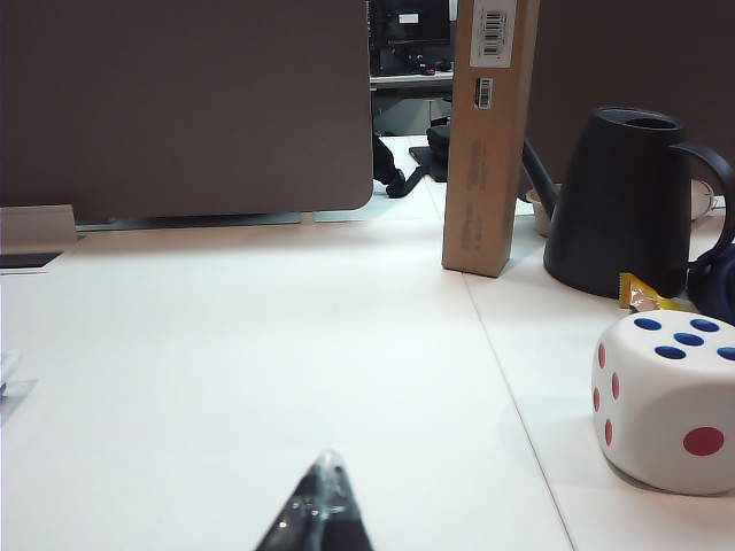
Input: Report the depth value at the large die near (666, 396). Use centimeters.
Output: 28.8 centimeters
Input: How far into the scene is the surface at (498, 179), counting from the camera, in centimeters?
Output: 55.4 centimeters
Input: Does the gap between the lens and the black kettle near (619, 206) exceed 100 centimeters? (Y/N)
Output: N
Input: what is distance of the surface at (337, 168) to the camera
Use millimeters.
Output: 748 millimeters
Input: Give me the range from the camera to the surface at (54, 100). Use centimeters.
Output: 69.1 centimeters
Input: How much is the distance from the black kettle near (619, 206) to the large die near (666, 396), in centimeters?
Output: 28.1 centimeters
